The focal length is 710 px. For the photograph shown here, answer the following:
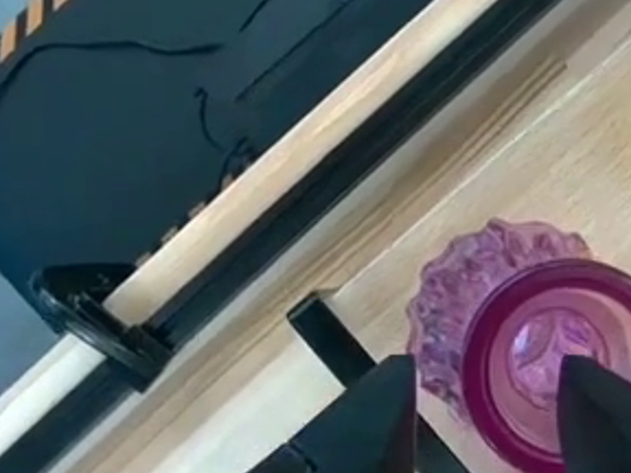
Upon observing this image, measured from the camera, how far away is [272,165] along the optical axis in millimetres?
383

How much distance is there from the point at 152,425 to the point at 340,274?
5.07 inches

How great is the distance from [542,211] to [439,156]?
0.15 m

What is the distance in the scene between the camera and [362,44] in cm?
74.2

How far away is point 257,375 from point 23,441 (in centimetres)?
12.4

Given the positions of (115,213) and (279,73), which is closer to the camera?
(279,73)

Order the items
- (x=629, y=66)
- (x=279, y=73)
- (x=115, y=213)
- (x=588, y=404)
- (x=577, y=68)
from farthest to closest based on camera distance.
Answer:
(x=115, y=213), (x=279, y=73), (x=577, y=68), (x=629, y=66), (x=588, y=404)

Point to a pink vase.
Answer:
(551, 351)

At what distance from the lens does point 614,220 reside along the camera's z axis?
8.58 inches

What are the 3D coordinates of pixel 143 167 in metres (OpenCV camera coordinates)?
(-0.273, -0.112, 1.226)

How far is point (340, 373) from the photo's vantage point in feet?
0.66

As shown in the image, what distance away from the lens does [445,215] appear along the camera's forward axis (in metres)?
0.23

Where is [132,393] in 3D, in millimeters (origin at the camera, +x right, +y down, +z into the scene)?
(-95, 83, 393)

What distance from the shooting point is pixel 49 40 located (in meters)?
1.27

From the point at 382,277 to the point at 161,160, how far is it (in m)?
1.03

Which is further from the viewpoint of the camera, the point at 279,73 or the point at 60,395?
the point at 279,73

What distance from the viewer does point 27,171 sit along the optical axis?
126.6 centimetres

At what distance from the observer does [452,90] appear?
1.216 feet
